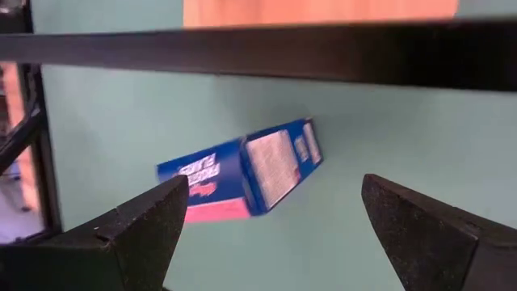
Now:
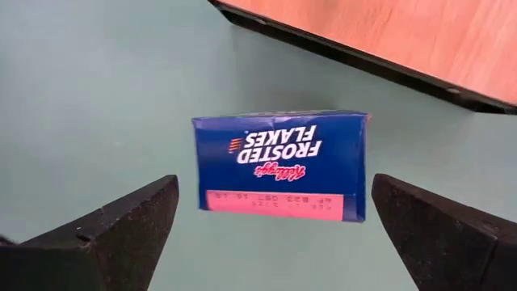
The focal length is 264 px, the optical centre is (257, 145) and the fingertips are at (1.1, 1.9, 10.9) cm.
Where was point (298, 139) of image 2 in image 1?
[206, 165]
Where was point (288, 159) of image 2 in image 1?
[204, 180]
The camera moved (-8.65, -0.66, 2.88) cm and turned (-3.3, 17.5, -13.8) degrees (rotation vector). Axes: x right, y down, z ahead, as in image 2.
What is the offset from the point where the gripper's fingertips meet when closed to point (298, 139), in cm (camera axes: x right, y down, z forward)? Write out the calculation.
Same point in image 1: (206, 165)
Lens distortion: small
Corrected for the turn = (206, 165) rotated by (3.3, -17.5, 13.8) degrees = (113, 127)
Shift in x = 113 - 298 = -185 px
Pixels from centre = 113 - 257 = -144 px
Depth = (focal length * move right - pixels from centre * move ahead) / shift = (264 * (-8.65) - (-144) * 2.88) / (-185) = (-2283.6 - (-414.72)) / (-185) = -1868.88 / (-185) = 10.1 cm
Right of the camera = (x - centre x) * depth / focal length = (298 - 257) * 10.1 / 264 = 1.6 cm
Down from the camera = (y - centre y) * depth / focal length = (139 - 145) * 10.1 / 264 = -0.2 cm
Offset = (right, down, depth) - fingertips = (1.6, -0.2, 10.1) - (1.1, 1.9, 10.9) = (0.5, -2.1, -0.8) cm
Between the fingers? no
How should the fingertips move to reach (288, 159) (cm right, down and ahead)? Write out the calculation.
Same point in image 1: (204, 180)
Lens distortion: small
Corrected for the turn = (204, 180) rotated by (3.3, -17.5, 13.8) degrees = (107, 142)
Shift in x = 107 - 288 = -181 px
Pixels from centre = 107 - 257 = -150 px
Depth = (focal length * move right - pixels from centre * move ahead) / shift = (264 * (-8.65) - (-150) * 2.88) / (-181) = (-2283.6 - (-432)) / (-181) = -1851.6 / (-181) = 10.2 cm
Right of the camera = (x - centre x) * depth / focal length = (288 - 257) * 10.2 / 264 = 1.2 cm
Down from the camera = (y - centre y) * depth / focal length = (159 - 145) * 10.2 / 264 = 0.5 cm
Offset = (right, down, depth) - fingertips = (1.2, 0.5, 10.2) - (1.1, 1.9, 10.9) = (0.1, -1.4, -0.7) cm
Between the fingers? maybe
